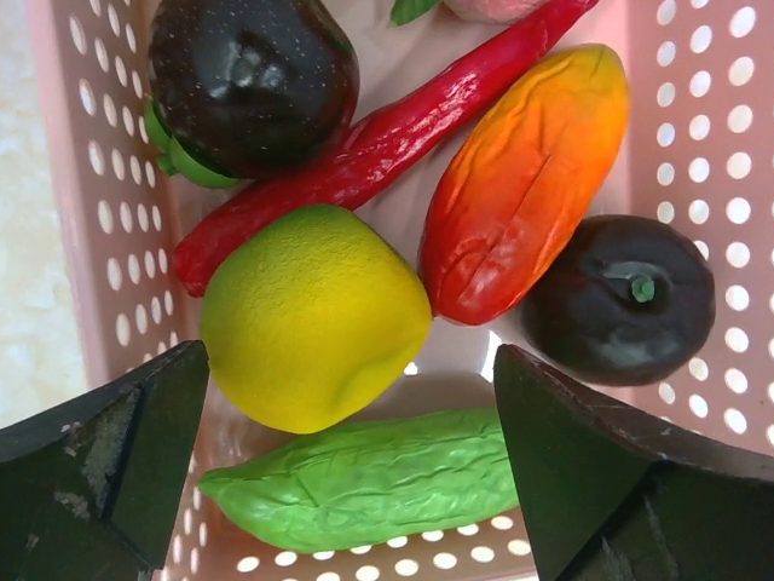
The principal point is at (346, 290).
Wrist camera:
Starting at the gripper's fingertips, how far do you go along each camera axis (x right, y down, z forward) to get to the red chili? Answer in centimetres as x, y, z.
(1.9, -7.4, 3.1)
